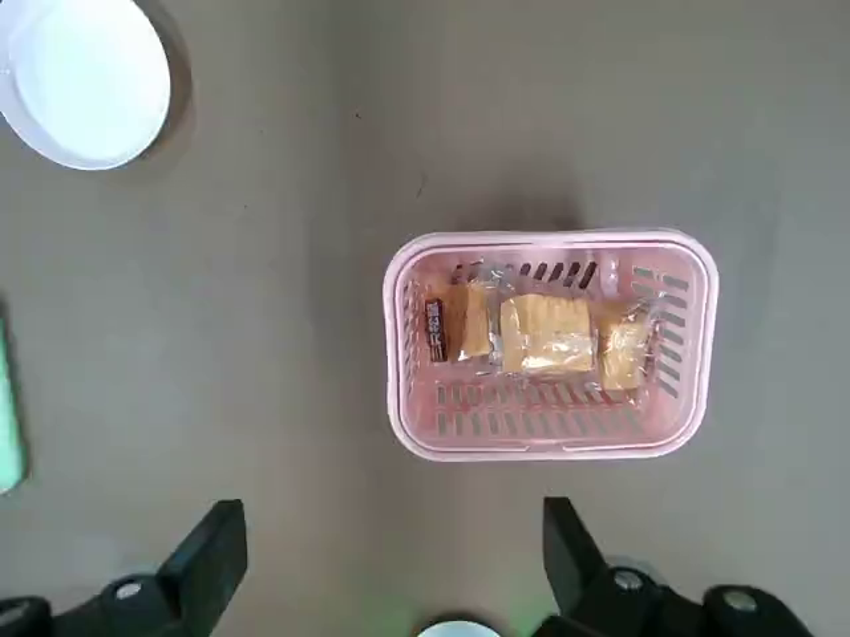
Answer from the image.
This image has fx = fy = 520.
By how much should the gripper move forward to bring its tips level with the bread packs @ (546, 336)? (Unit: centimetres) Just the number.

31.1

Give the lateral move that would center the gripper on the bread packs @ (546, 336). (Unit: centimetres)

11.5 to the right

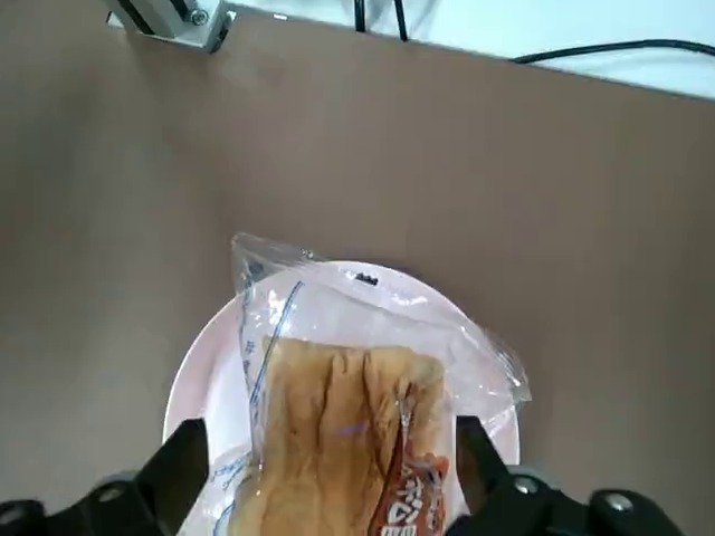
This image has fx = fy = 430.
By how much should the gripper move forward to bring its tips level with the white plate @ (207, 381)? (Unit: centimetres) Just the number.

8.6

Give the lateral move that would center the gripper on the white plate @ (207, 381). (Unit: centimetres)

7.7 to the left

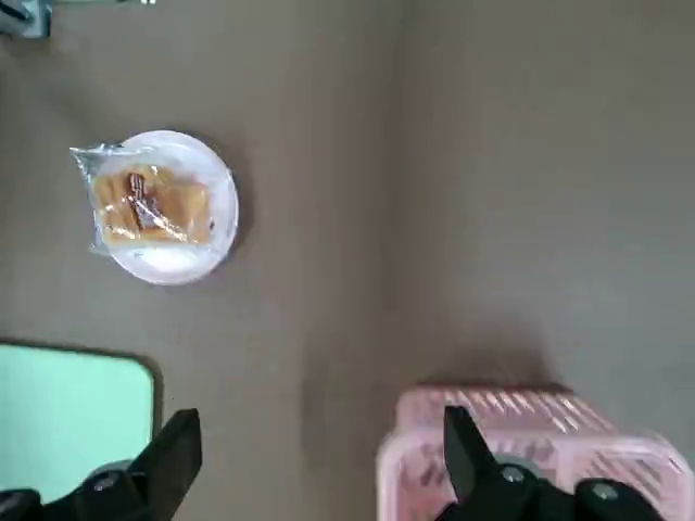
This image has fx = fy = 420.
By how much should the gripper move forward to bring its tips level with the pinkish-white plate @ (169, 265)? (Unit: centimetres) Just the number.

37.9

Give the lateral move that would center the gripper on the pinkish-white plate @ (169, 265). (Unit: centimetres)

22.0 to the left

